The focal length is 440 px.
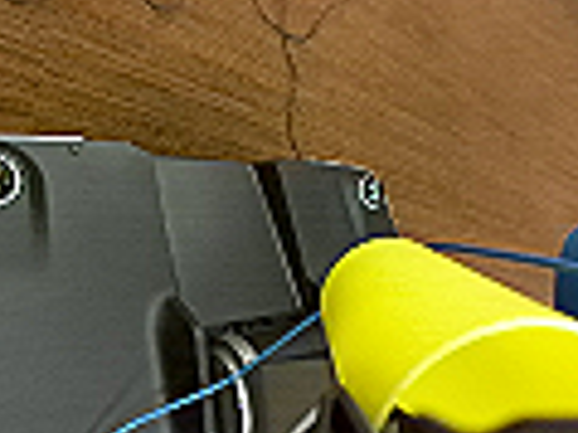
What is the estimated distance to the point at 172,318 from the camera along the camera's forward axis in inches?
17.96

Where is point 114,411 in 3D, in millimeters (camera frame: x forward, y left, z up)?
(406, 164, -182)

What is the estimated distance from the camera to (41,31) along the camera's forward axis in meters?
0.73

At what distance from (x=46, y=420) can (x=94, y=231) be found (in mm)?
181

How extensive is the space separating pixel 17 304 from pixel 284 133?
0.58 metres

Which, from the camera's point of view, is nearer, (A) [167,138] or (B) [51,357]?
(B) [51,357]

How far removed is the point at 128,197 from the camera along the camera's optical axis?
0.49 m

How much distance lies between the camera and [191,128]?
76.9 centimetres

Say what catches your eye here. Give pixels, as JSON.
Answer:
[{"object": "yellow bowl", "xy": [454, 333]}]

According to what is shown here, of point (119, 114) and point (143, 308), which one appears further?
point (119, 114)

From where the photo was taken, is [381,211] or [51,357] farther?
[381,211]

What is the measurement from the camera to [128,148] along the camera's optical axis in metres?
0.51

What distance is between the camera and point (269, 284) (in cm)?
60.7

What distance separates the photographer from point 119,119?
0.72 meters

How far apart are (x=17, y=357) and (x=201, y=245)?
9.51 inches

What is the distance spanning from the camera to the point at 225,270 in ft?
1.89

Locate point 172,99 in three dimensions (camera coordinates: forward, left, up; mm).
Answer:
(779, 207, 207)

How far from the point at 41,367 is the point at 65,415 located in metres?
0.05
